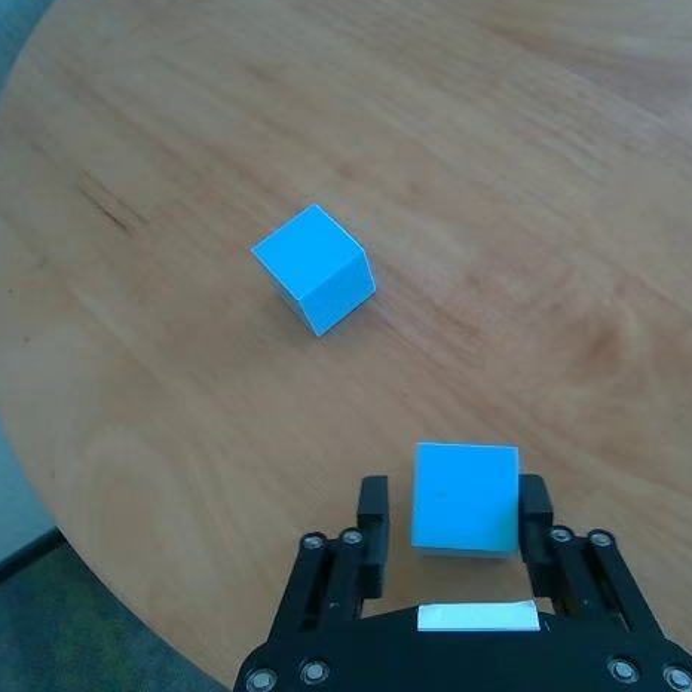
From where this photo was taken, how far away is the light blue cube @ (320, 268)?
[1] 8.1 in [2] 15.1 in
1

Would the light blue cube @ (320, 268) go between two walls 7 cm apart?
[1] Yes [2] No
1

